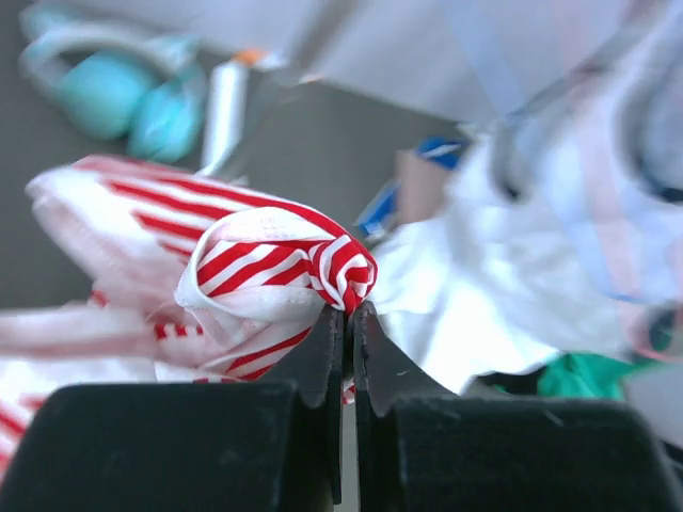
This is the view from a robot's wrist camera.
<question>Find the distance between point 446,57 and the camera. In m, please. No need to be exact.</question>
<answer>0.63 m.</answer>
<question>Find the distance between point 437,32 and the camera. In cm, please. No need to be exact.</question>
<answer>58 cm.</answer>
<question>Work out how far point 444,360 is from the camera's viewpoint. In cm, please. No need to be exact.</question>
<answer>56 cm.</answer>
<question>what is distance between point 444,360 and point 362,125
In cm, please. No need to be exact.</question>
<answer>40 cm.</answer>
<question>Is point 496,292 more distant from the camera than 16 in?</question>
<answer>Yep.</answer>
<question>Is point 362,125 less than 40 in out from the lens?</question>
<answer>Yep.</answer>
